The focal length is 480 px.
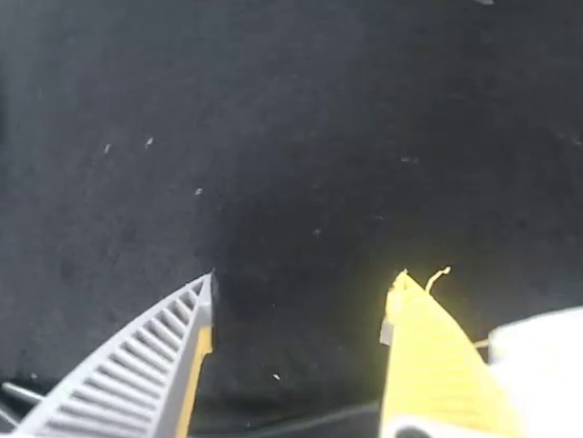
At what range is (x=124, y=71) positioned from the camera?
118 mm

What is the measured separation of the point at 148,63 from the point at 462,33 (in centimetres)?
8.1

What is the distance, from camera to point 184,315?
0.354 feet

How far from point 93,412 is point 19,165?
69mm

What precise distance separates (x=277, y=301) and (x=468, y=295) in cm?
5.5

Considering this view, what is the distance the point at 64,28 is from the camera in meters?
0.114

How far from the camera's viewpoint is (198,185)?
0.410 ft

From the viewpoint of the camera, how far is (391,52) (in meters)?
0.127

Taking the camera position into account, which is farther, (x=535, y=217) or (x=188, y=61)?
(x=535, y=217)

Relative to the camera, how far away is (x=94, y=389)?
0.276 ft

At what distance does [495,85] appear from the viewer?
13.2cm

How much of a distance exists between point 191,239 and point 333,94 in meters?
0.054

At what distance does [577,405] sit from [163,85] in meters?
0.135

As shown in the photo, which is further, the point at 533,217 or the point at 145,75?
the point at 533,217

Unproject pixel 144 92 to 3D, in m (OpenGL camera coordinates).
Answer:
(-0.037, 0.032, -0.119)

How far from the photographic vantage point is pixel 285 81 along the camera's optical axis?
0.407ft

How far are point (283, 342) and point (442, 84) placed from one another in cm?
8.2

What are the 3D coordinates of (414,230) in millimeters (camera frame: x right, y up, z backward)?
(34, -3, -136)

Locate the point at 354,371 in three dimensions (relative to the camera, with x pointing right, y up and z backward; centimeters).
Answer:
(1.8, -4.4, -14.0)

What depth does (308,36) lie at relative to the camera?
12.3cm
